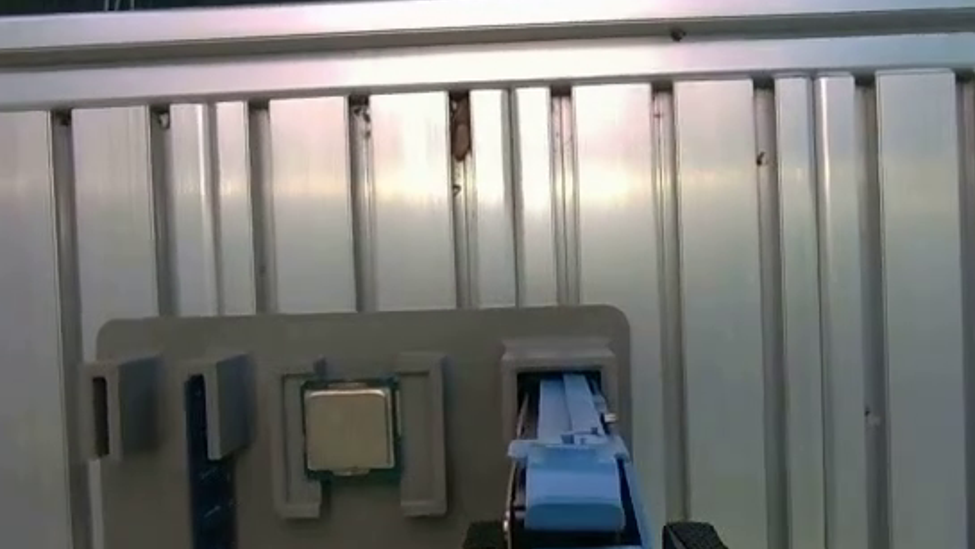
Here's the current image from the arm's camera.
The estimated depth of the small chip at (347, 415) from the camera is 0.259 metres.
The breadth of the small chip at (347, 415) is about 0.032 metres.
